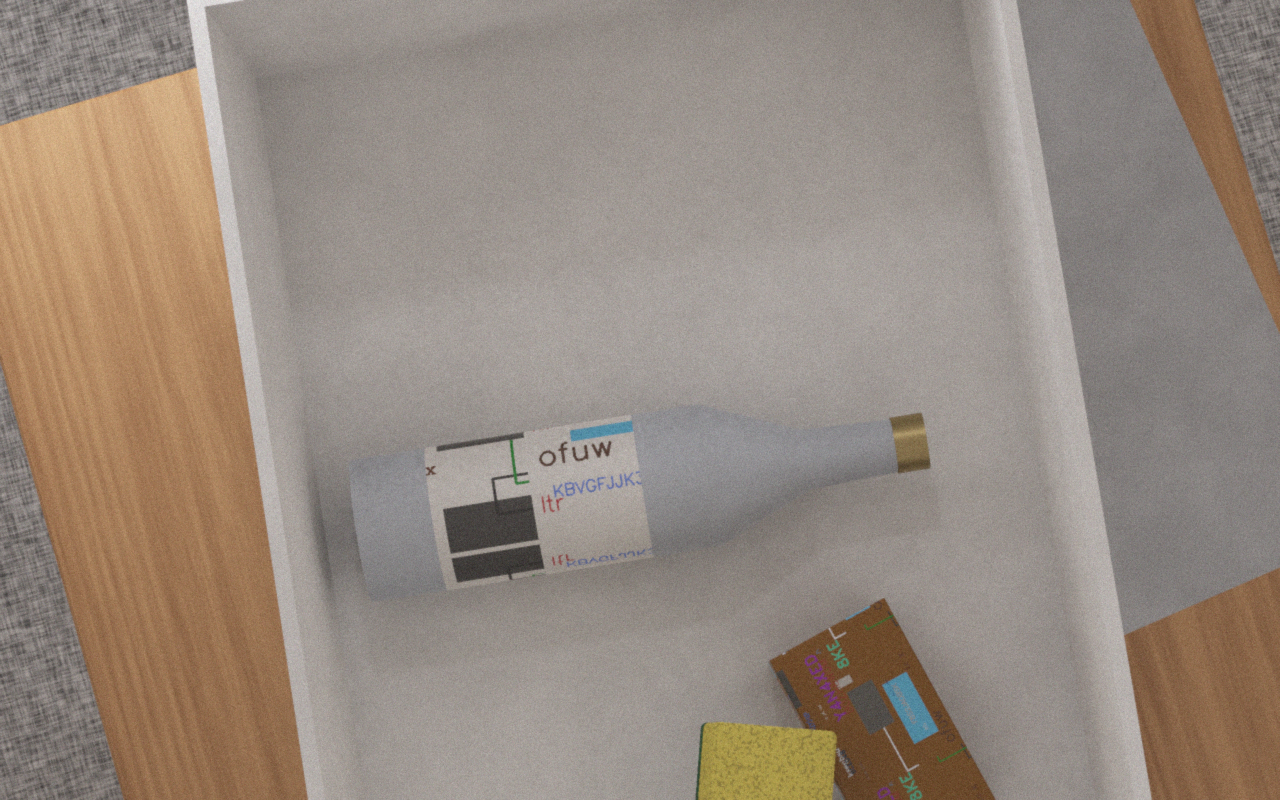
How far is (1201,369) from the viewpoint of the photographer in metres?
2.205

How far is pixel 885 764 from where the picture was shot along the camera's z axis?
2117mm

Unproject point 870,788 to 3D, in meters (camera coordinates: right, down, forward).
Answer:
(0.119, 0.200, 2.116)

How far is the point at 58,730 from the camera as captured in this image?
282.4 cm

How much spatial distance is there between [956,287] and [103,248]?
1.514 feet

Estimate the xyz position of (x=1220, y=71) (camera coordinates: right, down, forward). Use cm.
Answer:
(40.2, -22.7, 284.4)

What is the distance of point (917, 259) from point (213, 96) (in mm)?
418

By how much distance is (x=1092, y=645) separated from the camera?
205.9 centimetres

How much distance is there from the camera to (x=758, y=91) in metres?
2.220

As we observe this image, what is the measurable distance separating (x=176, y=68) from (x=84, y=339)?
0.671 meters

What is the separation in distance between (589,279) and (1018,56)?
318mm

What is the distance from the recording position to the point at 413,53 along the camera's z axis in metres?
2.226

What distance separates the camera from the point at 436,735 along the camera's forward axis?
2.195 m

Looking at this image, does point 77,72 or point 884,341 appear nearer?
point 884,341

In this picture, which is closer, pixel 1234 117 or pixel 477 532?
pixel 477 532

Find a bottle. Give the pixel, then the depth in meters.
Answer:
[599,492], 2.127 meters

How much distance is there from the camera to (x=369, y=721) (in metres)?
2.196

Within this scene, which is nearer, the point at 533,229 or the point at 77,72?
the point at 533,229
